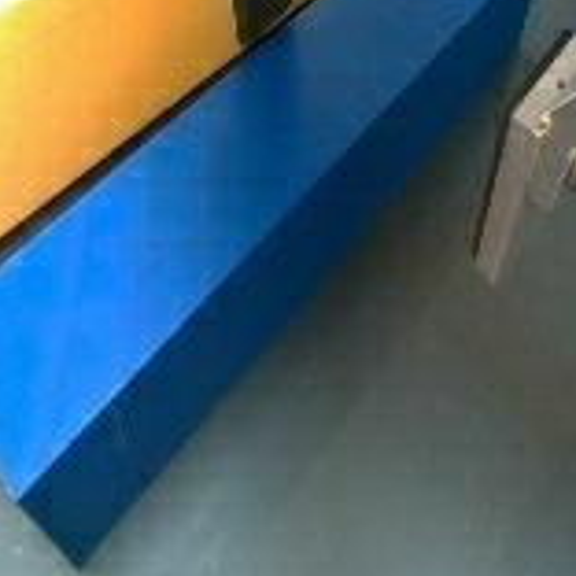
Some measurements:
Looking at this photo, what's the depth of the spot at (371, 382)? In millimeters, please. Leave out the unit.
157
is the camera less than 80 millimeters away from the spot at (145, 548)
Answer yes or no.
No.
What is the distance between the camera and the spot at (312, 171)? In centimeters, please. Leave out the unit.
14.0
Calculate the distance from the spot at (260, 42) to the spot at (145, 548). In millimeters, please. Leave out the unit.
135
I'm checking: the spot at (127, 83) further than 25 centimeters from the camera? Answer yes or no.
No.
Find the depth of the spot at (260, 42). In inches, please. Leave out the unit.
8.3
